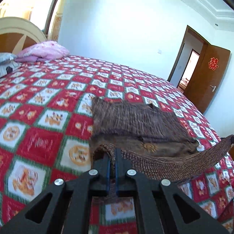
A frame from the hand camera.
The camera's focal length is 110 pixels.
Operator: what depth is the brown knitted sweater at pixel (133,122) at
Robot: The depth is 344mm.
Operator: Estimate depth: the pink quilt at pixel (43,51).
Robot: The pink quilt at pixel (43,51) sits about 727mm away.
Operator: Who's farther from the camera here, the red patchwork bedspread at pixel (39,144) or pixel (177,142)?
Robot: Pixel (177,142) lies farther out.
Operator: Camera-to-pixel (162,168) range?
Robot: 151mm, roughly.
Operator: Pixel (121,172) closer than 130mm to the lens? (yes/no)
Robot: yes
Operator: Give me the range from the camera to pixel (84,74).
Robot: About 618mm.
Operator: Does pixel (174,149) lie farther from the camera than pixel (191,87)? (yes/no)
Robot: no
